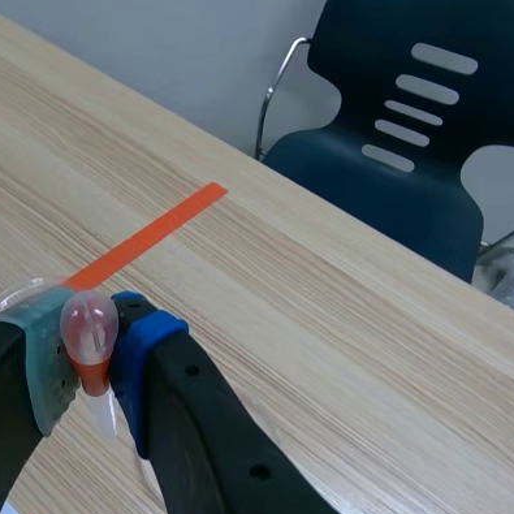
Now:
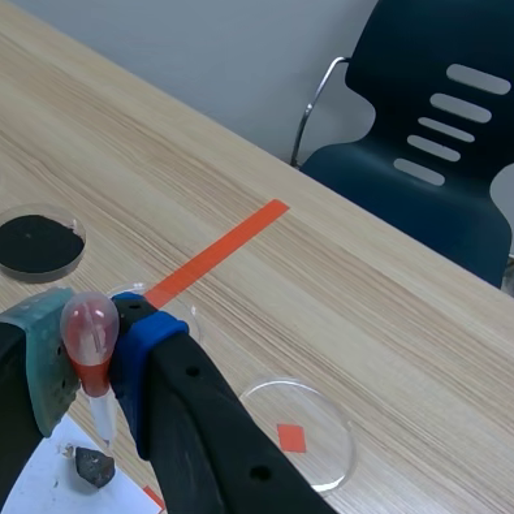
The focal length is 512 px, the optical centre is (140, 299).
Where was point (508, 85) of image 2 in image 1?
[475, 64]
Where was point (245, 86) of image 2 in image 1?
[206, 72]
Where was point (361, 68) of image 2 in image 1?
[323, 49]
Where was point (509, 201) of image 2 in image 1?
[480, 185]
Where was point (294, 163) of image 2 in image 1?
[259, 151]
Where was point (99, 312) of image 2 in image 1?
moved
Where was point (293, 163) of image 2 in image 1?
[256, 151]
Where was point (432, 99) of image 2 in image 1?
[398, 81]
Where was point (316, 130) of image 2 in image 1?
[281, 117]
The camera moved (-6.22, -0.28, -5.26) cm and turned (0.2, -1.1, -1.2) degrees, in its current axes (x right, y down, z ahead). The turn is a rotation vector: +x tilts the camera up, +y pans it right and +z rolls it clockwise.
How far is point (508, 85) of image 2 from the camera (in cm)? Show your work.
In image 1: (475, 64)
Lens distortion: too large to triangulate
Estimated depth ~ 87.8 cm
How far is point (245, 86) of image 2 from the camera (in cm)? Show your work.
In image 1: (206, 72)
Lens distortion: small
With the camera's turn undone = (206, 72) rotated by (-0.2, 1.1, 1.2) degrees = (221, 75)
Parallax in x = 221 - 245 = -24 px
Pixels from centre = 221 - 140 = 81 px
Depth = (focal length * move right - pixels from centre * move ahead) / parallax = (512 * (-6.22) - 81 * (-5.26)) / (-24) = (-3184.64 - (-426.06)) / (-24) = -2758.58 / (-24) = 114.9 cm
